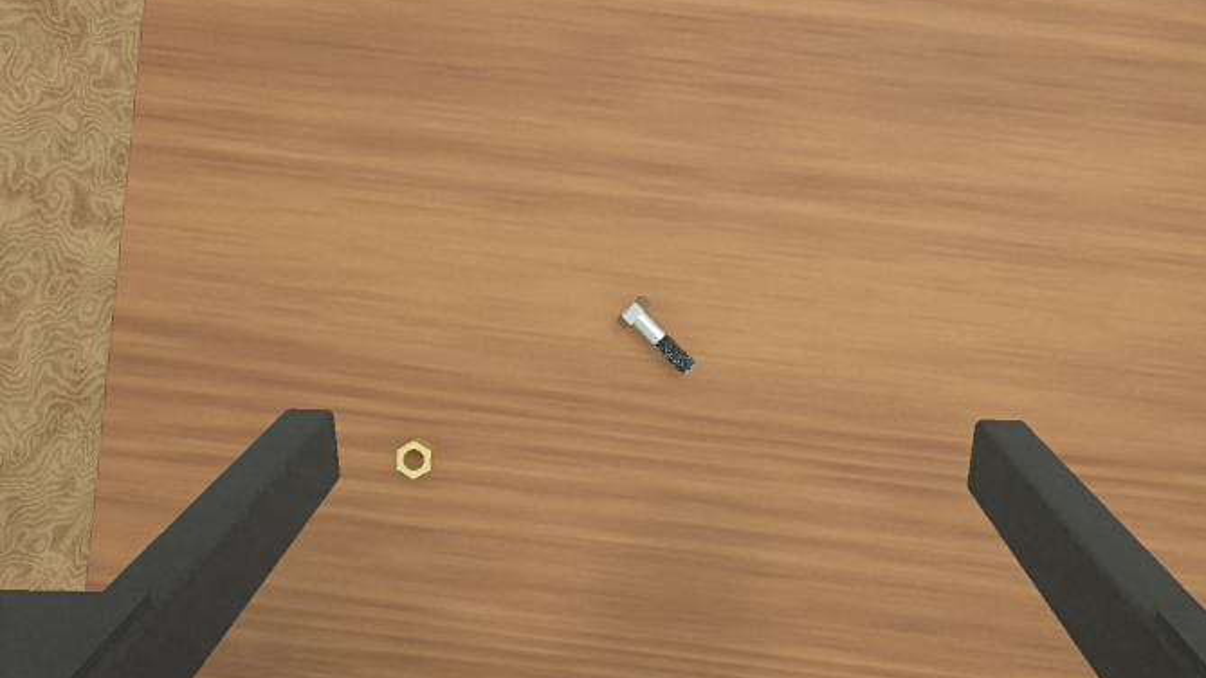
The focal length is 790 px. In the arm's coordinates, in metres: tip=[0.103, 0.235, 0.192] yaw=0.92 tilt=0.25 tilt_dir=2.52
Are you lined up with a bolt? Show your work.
Bolt: at (655, 334)
Spot straight below the gripper: (657, 353)
Error right in the picture ≈ 0.000 m
Error up in the picture ≈ 0.006 m
Picture right, in the arm's axes = (cos(yaw), sin(yaw)) = (cos(0.92), sin(0.92)) = (0.606, 0.796)
Picture up, in the arm's axes = (-sin(yaw), cos(yaw)) = (-0.796, 0.606)
Move = error right * picture right + error up * picture up = 0.000 * (0.606, 0.796) + 0.006 * (-0.796, 0.606) = (-0.005, 0.004) m
Goal = tip + move = (0.103, 0.235) + (-0.005, 0.004) = (0.098, 0.239) m
Distance to move = sqrt((-0.005)^2 + 0.004^2) = 0.006 m
Lined up (within 0.02 m)? 0.006 < 0.02, so yes
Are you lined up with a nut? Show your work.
Nut: at (406, 462)
Spot straight below the gripper: (657, 353)
Error right in the picture ≈ -0.073 m
Error up in the picture ≈ -0.033 m
Picture right, in the arm's axes = (cos(yaw), sin(yaw)) = (cos(0.92), sin(0.92)) = (0.606, 0.796)
Picture up, in the arm's axes = (-sin(yaw), cos(yaw)) = (-0.796, 0.606)
Move = error right * picture right + error up * picture up = -0.073 * (0.606, 0.796) + (-0.033) * (-0.796, 0.606) = (-0.018, -0.078) m
Goal = tip + move = (0.103, 0.235) + (-0.018, -0.078) = (0.085, 0.157) m
Distance to move = sqrt((-0.018)^2 + (-0.078)^2) = 0.080 m
Lined up (within 0.02 m)? 0.080 >= 0.02, so no
